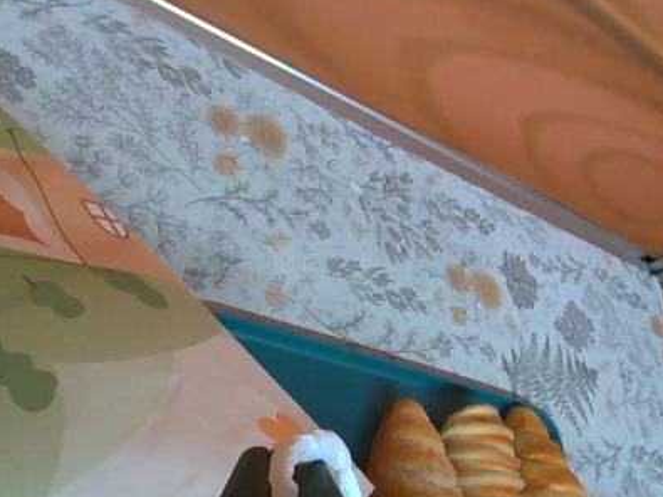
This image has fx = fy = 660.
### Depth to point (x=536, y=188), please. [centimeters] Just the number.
79.2

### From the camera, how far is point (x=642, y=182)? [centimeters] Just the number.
78.7

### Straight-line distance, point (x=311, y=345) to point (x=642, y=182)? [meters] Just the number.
0.512

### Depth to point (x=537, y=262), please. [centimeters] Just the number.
71.2

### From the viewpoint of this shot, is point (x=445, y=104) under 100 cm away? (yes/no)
yes

